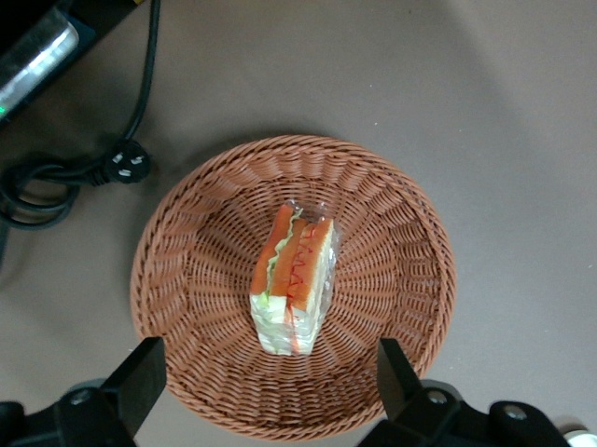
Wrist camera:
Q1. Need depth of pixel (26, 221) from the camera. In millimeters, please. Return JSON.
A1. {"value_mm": 332}

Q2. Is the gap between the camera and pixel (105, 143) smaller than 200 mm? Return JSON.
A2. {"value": false}

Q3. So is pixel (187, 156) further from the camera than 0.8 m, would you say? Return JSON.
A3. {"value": false}

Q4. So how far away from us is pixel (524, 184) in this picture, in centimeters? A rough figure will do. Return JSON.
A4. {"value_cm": 38}

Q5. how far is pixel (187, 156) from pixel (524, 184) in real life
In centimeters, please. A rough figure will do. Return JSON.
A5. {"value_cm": 35}

